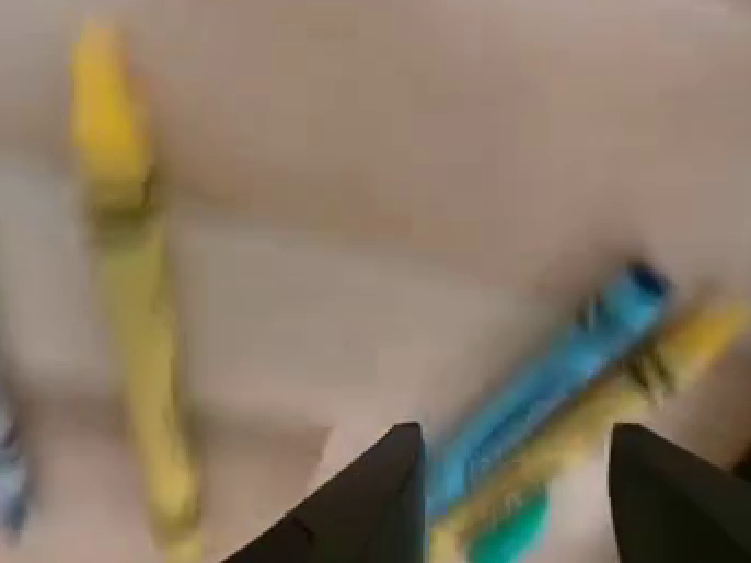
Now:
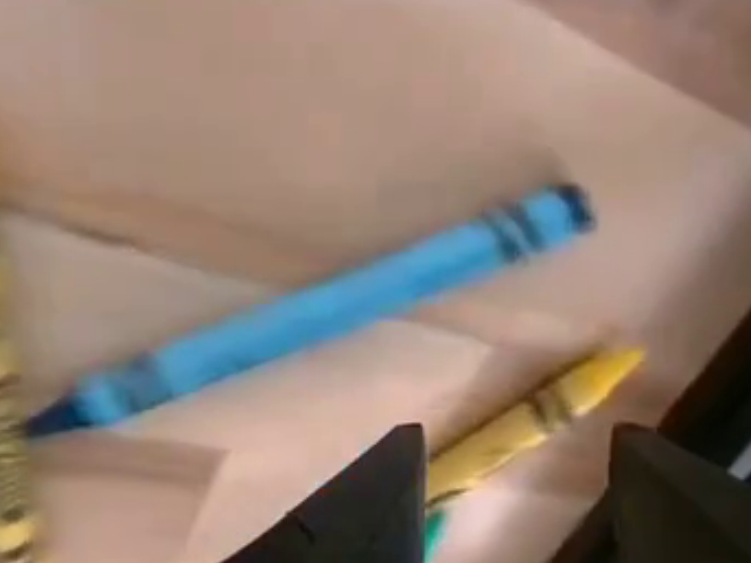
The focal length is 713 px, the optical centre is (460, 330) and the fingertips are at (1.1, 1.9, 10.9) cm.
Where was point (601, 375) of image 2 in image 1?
[702, 339]
